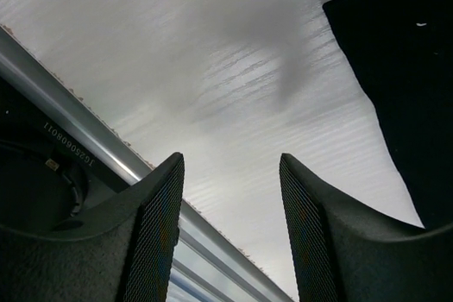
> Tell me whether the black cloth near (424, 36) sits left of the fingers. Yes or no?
no
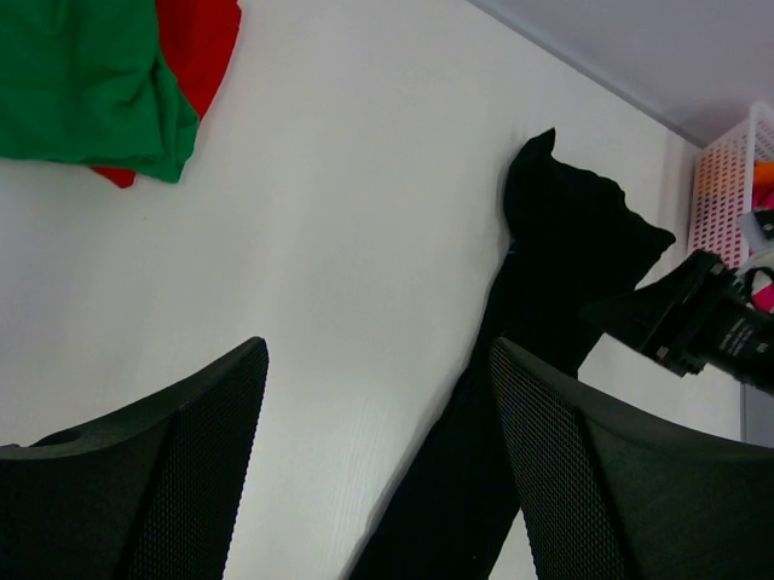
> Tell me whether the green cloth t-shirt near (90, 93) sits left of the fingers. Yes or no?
yes
